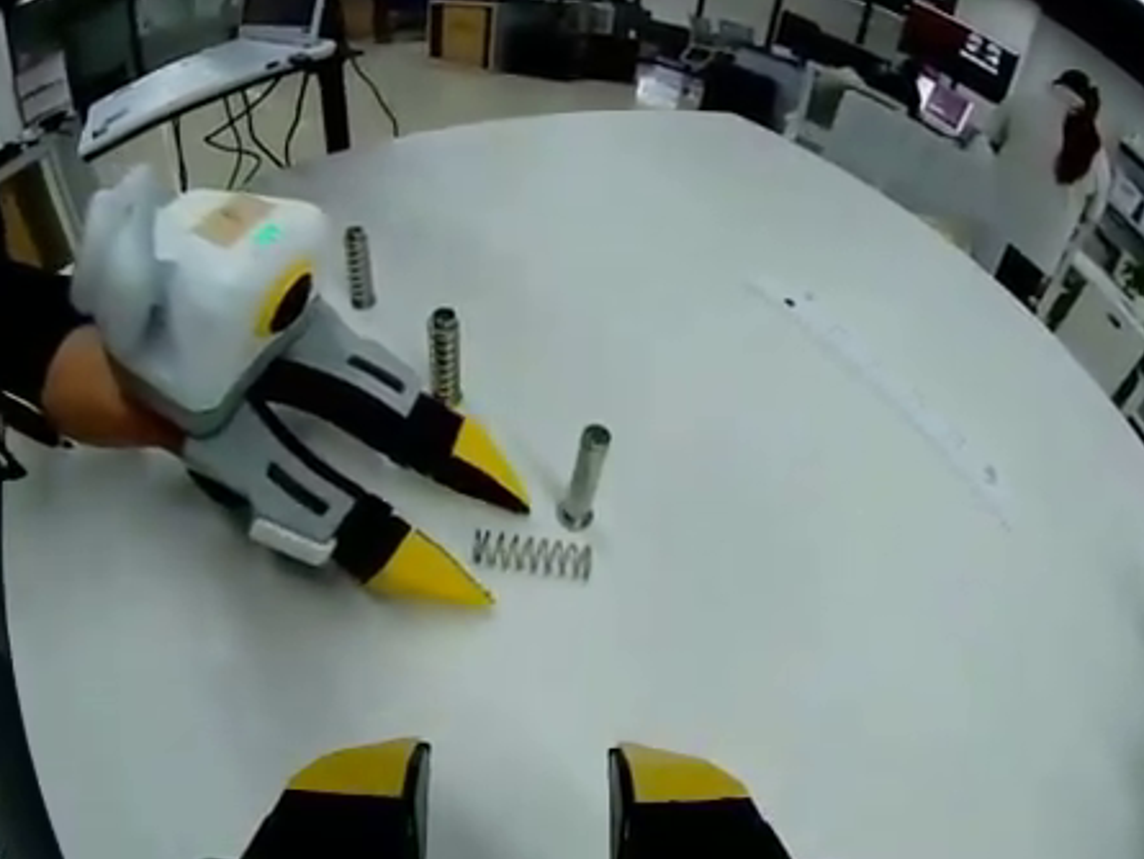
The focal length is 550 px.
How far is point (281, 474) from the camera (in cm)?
18.4
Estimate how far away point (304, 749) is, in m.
0.189
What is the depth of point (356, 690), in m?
0.205
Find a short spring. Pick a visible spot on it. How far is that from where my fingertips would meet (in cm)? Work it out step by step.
Where the fingertips would meet: at (523, 761), depth ≈ 12.5 cm
Short spring: at (500, 551), depth ≈ 24.4 cm
Ahead = object depth - fingertip depth = 24.4 - 12.5 = 11.9 cm
Right of the fingertips ≈ -0.7 cm
Down from the fingertips ≈ -4.4 cm
Distance = sqrt(ahead^2 + right^2 + down^2) = sqrt(11.9^2 + (-0.7)^2 + (-4.4)^2) = 12.7 cm
